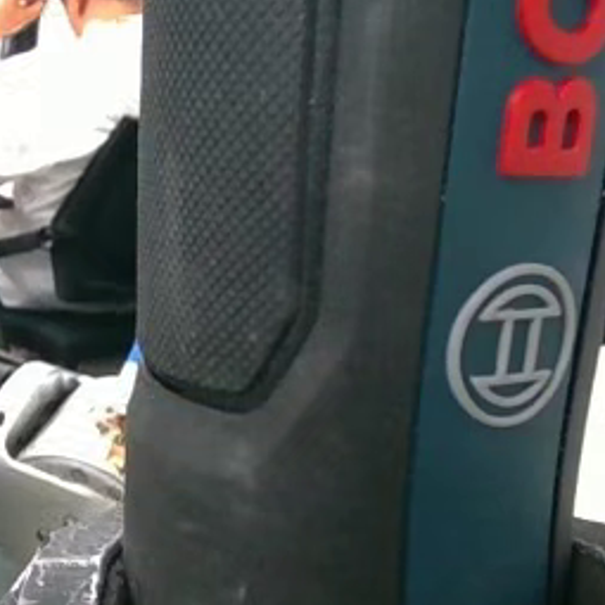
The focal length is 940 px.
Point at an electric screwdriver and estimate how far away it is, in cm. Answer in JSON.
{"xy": [392, 150], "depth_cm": 5.9}
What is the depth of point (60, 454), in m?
0.26
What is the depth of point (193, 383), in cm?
6.7
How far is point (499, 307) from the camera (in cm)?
6.3
